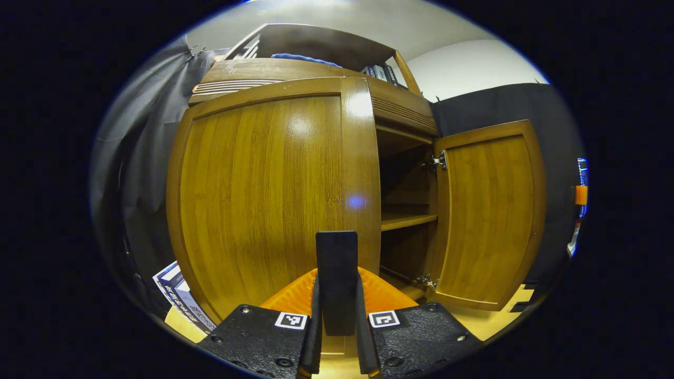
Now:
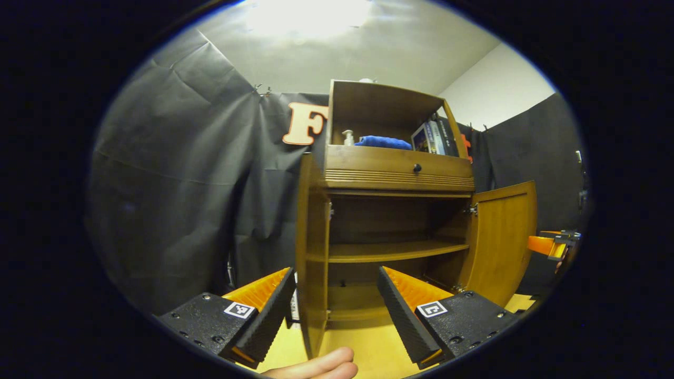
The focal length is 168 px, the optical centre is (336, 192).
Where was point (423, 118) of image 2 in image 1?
[366, 68]
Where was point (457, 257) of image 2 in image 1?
[417, 234]
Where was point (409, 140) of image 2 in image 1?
hidden
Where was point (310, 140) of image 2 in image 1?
hidden
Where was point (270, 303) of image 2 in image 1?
on the gripper
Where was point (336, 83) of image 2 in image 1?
[268, 25]
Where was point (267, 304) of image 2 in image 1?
on the gripper
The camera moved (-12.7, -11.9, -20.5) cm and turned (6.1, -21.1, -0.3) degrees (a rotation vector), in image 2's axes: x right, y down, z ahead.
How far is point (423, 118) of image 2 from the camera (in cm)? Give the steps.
Same point in image 1: (366, 68)
Lens distortion: too large to triangulate
Depth by eye ~ 71.2 cm
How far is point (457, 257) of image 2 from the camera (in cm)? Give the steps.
Same point in image 1: (417, 234)
Lens distortion: too large to triangulate
Depth by eye ~ 49.7 cm
